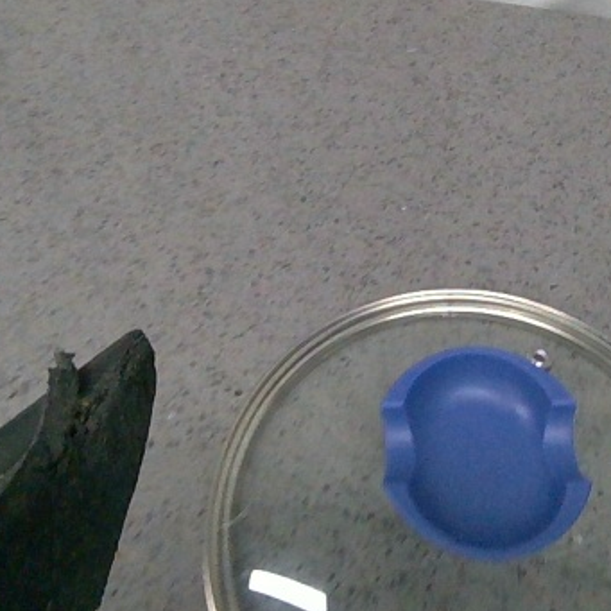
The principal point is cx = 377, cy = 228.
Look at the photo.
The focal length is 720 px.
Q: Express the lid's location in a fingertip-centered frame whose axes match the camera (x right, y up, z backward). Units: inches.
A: -1.7, -2.8, -5.1
